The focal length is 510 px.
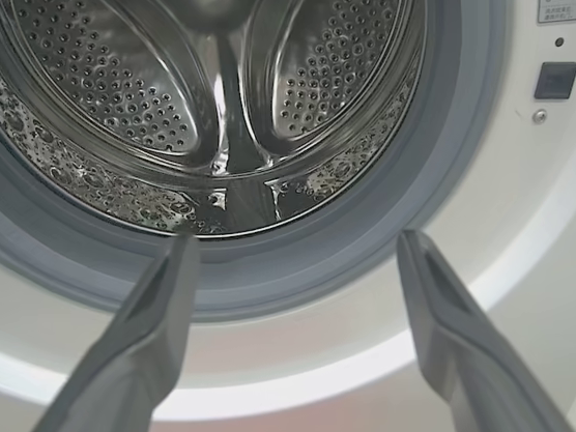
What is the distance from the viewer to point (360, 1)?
559mm

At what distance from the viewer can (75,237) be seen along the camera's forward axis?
0.314m

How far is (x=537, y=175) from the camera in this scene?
0.295 m

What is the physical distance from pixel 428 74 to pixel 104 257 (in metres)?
0.223

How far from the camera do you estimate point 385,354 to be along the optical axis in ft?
1.171

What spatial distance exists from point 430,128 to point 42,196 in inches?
9.58

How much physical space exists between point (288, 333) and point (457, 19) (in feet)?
0.731

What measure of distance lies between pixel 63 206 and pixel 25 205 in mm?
32

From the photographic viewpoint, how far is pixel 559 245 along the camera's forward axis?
0.309 m

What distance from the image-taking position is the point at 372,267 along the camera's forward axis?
325mm

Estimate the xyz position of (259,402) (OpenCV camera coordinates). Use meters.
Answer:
(-0.019, 0.131, 0.360)

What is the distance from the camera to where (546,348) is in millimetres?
369

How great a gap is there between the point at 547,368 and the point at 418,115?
0.745 feet

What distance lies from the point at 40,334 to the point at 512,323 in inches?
12.23

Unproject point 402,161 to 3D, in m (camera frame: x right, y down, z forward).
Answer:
(0.070, -0.033, 0.307)

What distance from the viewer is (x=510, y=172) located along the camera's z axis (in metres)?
0.293

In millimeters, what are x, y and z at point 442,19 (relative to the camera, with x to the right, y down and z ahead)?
(84, -106, 266)

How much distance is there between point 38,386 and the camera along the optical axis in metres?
0.332
